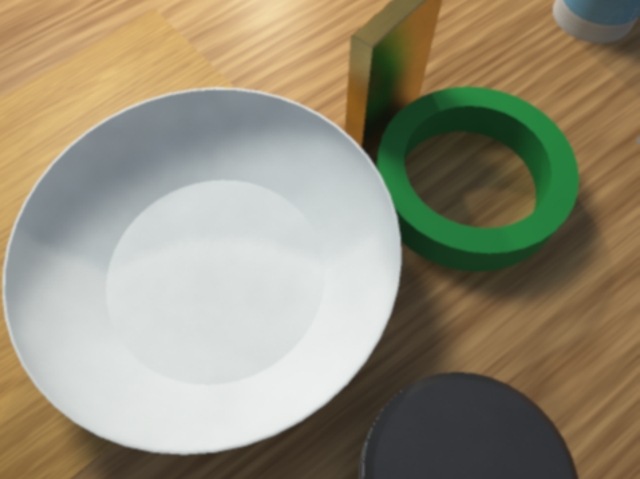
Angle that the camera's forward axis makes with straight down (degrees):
25
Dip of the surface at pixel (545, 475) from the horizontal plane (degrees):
0
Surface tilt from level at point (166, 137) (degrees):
47
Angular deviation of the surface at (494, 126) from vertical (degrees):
0
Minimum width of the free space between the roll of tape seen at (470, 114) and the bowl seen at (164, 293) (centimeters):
1.4
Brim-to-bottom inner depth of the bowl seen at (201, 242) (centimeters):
3.8
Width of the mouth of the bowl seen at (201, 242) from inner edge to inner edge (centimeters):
17.7
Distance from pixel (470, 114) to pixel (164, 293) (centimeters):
19.5
